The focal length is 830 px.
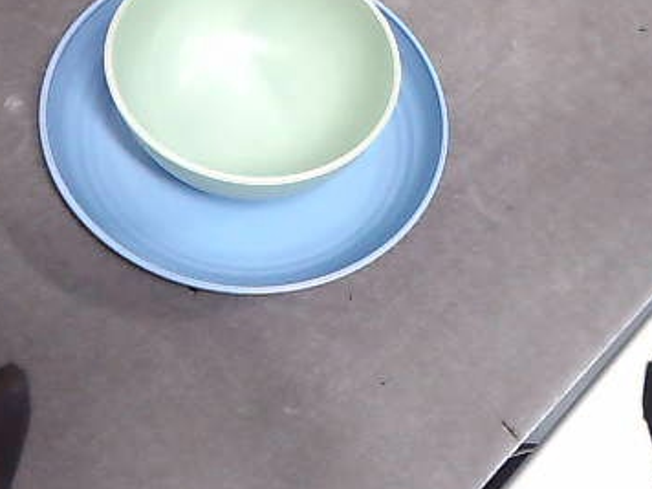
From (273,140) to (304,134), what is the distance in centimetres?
1.6

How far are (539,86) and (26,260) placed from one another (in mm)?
287

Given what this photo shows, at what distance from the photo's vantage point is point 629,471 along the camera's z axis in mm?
378

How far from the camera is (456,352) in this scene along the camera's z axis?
39.3 cm

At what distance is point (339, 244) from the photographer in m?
0.399

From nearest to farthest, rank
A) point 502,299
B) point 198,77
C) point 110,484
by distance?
point 110,484 < point 502,299 < point 198,77

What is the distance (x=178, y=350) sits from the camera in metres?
0.378

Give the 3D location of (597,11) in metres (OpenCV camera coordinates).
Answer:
(0.165, -0.141, 0.495)

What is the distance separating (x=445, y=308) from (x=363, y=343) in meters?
0.045

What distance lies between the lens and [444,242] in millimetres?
418

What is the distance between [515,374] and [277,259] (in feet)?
0.404

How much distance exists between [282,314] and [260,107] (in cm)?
11.5

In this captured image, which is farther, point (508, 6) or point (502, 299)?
point (508, 6)

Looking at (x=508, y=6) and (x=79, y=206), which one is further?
(x=508, y=6)

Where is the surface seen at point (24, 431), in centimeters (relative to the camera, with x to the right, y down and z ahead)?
(-4.3, 2.7, 12.4)

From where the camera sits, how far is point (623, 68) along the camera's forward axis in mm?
479

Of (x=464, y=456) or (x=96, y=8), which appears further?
(x=96, y=8)

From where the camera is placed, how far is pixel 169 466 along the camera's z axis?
35.7cm

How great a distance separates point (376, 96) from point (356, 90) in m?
0.017

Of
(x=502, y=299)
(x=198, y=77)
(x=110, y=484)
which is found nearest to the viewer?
(x=110, y=484)

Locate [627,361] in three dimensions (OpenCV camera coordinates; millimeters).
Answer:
(143, 56, 400)

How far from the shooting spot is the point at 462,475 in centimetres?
36.9

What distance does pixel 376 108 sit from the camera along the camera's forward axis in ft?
1.320
